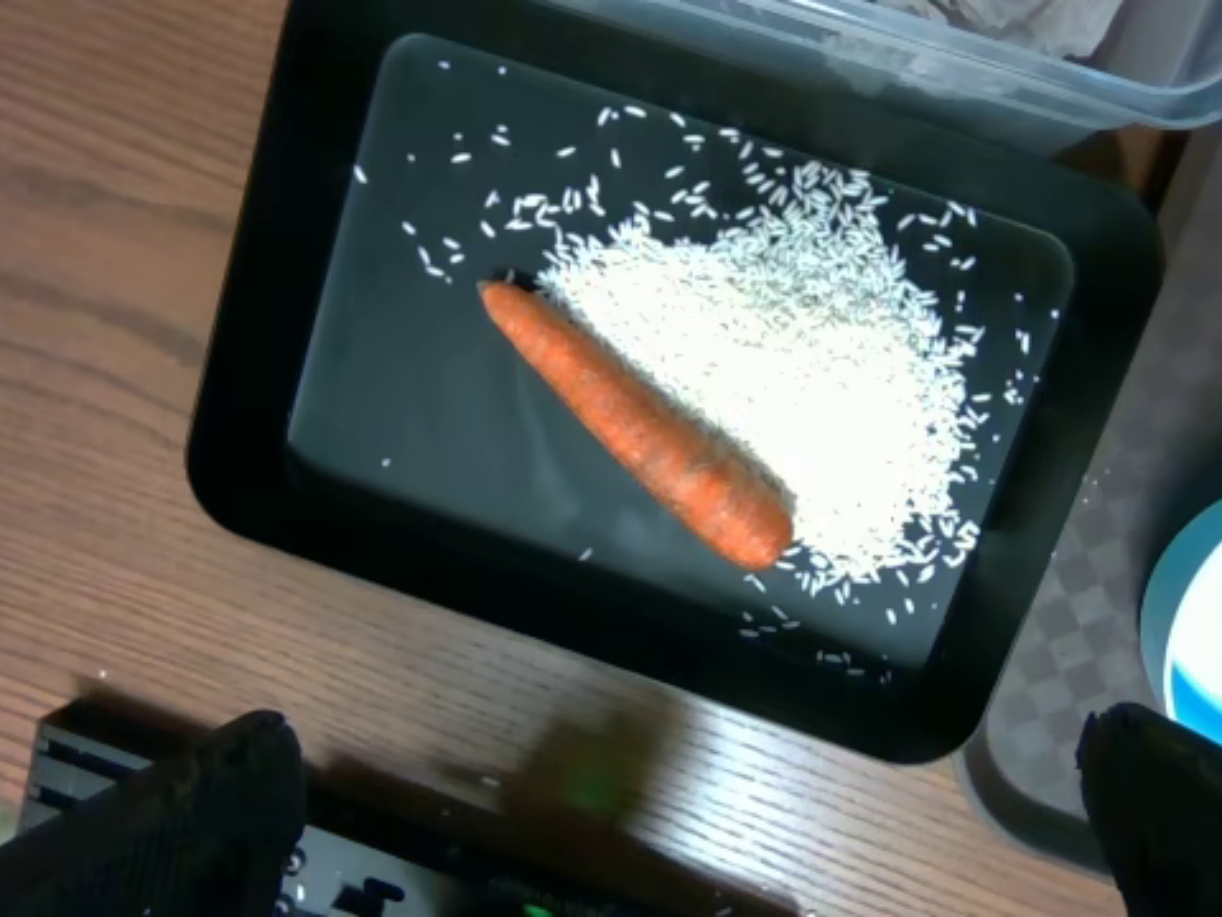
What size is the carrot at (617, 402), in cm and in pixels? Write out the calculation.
True size ~ 13.3 cm
Edge pixels: (489, 283), (780, 553)
Apparent size = sqrt((780 - 489)**2 + (553 - 283)**2) = 397 px
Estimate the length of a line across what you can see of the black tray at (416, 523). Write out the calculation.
True size ~ 28.0 cm
Edge pixels: (241, 215), (1070, 497)
Apparent size = sqrt((1070 - 241)**2 + (497 - 215)**2) = 876 px
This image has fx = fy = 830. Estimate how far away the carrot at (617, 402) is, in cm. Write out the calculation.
Depth = focal length * true size / apparent size = 830 * 13.3 / 397 = 27.8 cm
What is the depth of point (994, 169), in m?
0.257
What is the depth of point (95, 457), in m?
0.314
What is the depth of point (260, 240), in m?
0.269
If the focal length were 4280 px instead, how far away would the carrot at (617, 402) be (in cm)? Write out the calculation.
Depth = focal length * true size / apparent size = 4280 * 13.3 / 397 = 143.4 cm
